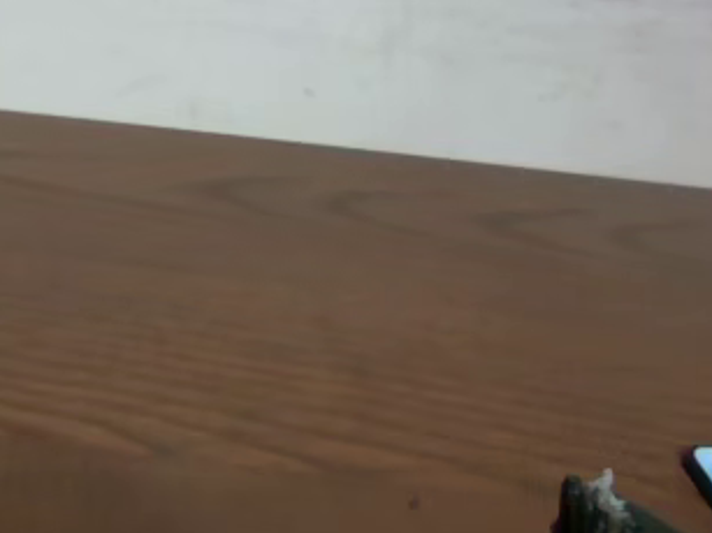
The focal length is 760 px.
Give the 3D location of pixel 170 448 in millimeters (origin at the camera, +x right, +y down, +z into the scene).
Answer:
(-81, 79, 318)

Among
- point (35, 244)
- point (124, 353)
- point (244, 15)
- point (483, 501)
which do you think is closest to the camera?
point (483, 501)

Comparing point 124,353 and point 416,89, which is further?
point 416,89

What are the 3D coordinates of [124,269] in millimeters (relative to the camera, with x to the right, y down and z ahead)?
(-135, 2, 423)

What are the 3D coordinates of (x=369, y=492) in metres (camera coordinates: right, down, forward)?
(0.004, 0.094, 0.320)

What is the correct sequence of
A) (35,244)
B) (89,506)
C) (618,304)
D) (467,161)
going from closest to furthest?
1. (89,506)
2. (35,244)
3. (618,304)
4. (467,161)

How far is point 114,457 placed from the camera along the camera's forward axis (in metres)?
0.306

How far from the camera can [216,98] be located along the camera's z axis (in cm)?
58.8

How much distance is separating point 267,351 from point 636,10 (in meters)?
0.393

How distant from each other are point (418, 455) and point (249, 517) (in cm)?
8.6

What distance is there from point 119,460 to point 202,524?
0.047 metres

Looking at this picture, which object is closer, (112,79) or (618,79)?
(112,79)

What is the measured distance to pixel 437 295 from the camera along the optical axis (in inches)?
18.09

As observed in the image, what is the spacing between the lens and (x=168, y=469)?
1.010 feet

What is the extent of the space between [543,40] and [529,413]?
0.322 metres

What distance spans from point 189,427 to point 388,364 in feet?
0.372

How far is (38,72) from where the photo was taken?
1.851 ft

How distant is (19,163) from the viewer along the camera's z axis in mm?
511

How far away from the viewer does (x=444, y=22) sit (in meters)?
0.575

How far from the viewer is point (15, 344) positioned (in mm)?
352

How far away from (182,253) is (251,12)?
213 mm

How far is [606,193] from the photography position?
628 mm

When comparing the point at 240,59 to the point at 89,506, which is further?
the point at 240,59
